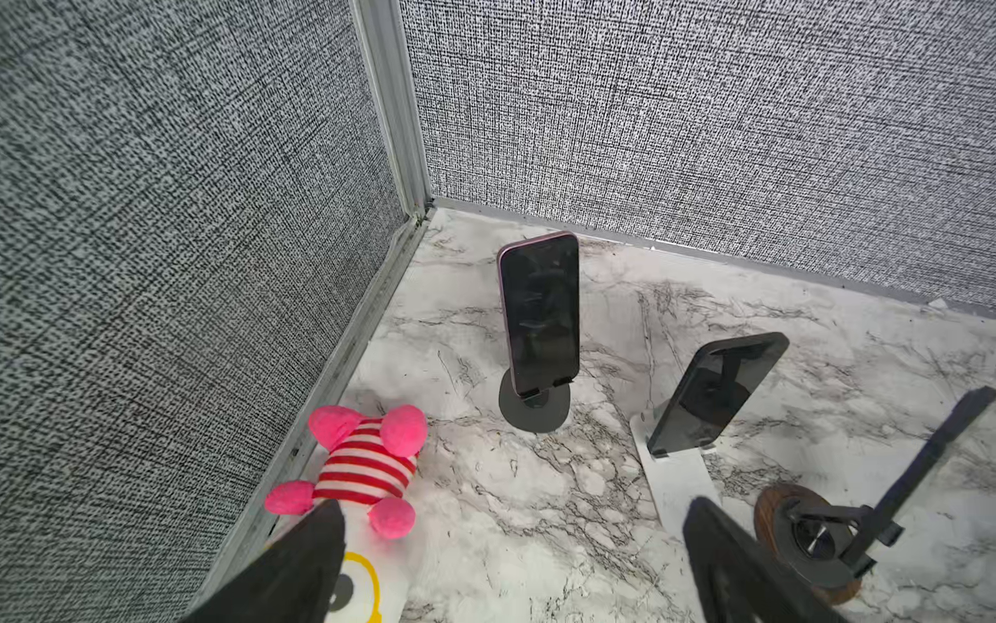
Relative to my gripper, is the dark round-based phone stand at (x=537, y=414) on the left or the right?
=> Right
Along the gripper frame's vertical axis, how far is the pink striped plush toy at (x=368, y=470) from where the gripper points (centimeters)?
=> Down by 15cm
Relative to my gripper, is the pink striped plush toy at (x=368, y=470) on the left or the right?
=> Left
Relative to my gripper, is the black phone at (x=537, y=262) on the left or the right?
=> Right
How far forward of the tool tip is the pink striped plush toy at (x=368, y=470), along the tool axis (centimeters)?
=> Approximately 15cm
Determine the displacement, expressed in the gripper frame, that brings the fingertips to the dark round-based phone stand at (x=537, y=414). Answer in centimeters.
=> Right by 3cm / down by 18cm / forward by 25cm
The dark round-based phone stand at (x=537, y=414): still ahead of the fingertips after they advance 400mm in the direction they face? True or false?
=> False
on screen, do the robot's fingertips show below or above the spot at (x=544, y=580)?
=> Above
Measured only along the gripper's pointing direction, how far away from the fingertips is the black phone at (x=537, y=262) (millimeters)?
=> Approximately 212mm
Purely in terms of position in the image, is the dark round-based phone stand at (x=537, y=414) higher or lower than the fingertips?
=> Higher
